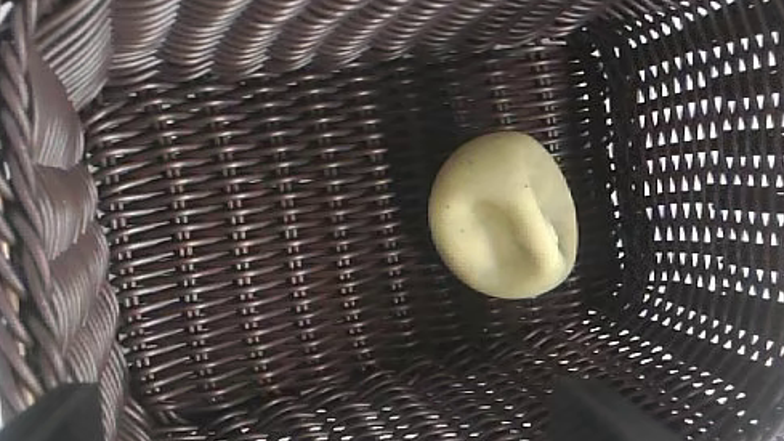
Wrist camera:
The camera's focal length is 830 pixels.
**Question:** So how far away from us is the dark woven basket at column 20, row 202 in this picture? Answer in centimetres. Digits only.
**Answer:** 18.2

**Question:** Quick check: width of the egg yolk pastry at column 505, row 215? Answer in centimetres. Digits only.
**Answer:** 5.6

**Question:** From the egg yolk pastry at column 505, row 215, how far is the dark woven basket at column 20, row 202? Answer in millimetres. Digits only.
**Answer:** 189

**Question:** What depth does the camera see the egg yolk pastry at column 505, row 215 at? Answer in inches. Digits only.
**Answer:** 12.4

